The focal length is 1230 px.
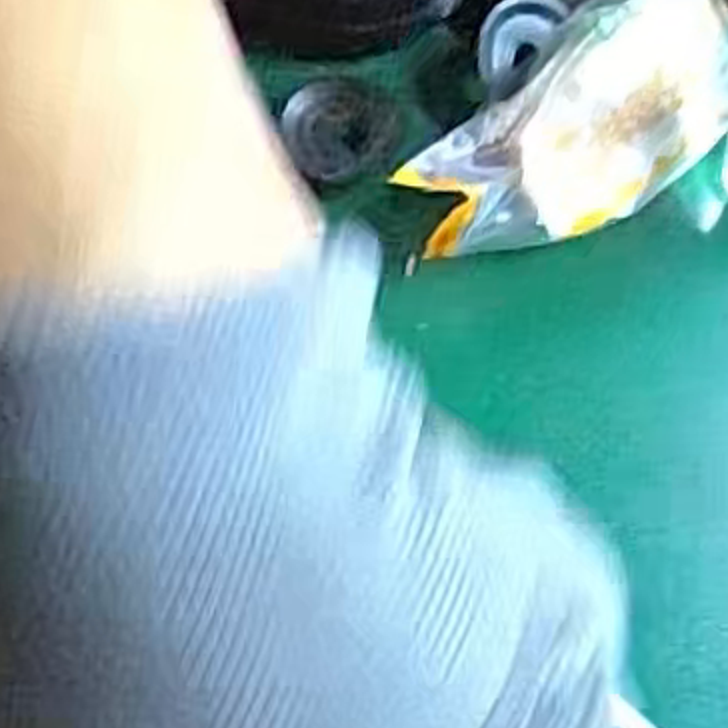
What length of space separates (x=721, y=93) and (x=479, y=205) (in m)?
0.154

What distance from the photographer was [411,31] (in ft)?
2.125

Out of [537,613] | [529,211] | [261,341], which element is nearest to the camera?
[261,341]

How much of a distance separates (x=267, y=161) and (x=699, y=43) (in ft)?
1.603

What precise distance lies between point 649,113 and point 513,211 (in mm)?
91

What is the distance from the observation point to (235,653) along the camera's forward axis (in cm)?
14.6

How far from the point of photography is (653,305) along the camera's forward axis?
0.581 m

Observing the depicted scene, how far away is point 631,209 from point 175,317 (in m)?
0.486

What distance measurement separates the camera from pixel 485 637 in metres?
0.162

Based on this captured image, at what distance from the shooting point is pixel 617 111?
58.8 cm

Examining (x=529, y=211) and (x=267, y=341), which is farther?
(x=529, y=211)

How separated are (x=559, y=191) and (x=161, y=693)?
0.454 metres

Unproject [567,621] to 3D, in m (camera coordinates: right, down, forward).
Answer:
(0.029, 0.036, 0.171)

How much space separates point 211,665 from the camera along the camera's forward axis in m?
0.146

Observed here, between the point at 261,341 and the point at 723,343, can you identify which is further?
the point at 723,343

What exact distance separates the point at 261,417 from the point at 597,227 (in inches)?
18.26

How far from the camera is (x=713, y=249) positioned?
0.601m

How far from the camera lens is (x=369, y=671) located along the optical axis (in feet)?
0.499

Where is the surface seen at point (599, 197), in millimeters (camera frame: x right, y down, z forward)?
(110, -78, 580)

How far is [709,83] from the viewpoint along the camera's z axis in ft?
2.020

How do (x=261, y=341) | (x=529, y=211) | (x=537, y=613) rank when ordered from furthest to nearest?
1. (x=529, y=211)
2. (x=537, y=613)
3. (x=261, y=341)

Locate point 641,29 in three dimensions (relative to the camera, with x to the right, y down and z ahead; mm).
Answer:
(132, -158, 593)

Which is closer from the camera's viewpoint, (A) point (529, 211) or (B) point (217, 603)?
(B) point (217, 603)
